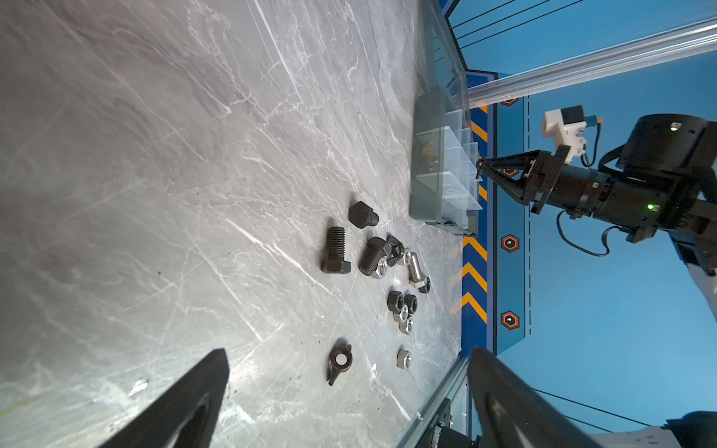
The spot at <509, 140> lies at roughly 728 mm from the camera.
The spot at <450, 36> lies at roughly 574 mm from the camera.
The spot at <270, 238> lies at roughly 188 mm from the camera.
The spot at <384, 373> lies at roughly 333 mm from the camera.
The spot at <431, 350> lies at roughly 481 mm from the camera.
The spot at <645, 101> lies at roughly 578 mm from the camera.
